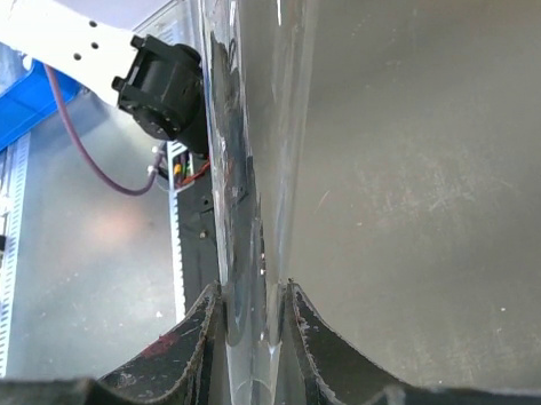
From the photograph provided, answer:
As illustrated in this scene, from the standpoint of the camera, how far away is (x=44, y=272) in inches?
26.55

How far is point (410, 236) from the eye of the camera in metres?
0.393

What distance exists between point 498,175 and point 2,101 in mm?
794

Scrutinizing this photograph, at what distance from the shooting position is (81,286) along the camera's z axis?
61.2 centimetres

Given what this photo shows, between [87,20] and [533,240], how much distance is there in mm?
436

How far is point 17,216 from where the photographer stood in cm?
77.9

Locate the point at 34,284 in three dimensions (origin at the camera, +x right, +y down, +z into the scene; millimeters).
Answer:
(-363, 126, 679)

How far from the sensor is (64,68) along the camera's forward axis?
435 mm

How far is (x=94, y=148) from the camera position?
2.367 feet

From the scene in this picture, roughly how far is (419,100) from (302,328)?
1.267 feet

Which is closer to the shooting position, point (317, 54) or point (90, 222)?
point (317, 54)

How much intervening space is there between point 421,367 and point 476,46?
29.6 cm

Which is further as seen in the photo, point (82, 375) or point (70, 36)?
point (82, 375)

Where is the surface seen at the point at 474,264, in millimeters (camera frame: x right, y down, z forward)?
(163, 50, 356)

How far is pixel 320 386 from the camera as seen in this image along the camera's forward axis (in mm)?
68

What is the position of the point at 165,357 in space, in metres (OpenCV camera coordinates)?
(-0.020, 0.029, 0.083)

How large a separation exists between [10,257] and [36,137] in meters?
0.238

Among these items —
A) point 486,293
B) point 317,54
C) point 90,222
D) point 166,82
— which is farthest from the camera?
point 90,222

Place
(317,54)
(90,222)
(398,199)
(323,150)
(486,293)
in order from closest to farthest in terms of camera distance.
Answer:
(486,293)
(398,199)
(323,150)
(317,54)
(90,222)

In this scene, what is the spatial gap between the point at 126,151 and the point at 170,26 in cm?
21.5

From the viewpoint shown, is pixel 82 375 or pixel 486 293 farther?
pixel 82 375

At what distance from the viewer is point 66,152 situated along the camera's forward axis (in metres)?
0.762

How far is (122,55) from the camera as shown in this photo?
44.4 centimetres
